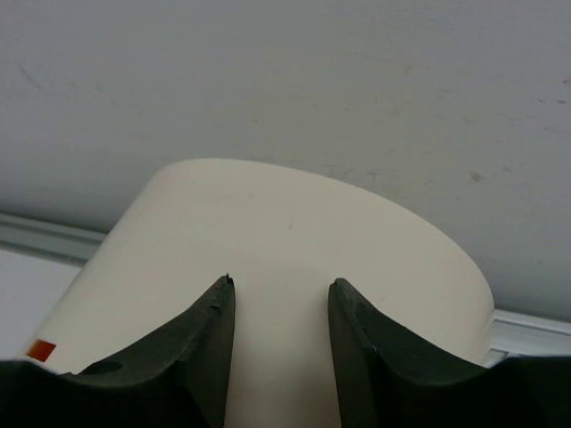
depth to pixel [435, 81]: 0.265 m.
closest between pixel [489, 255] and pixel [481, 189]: Pixel [481, 189].
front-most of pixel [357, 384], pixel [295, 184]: Pixel [357, 384].
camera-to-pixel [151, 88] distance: 0.348 m.
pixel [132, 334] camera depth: 0.148 m.
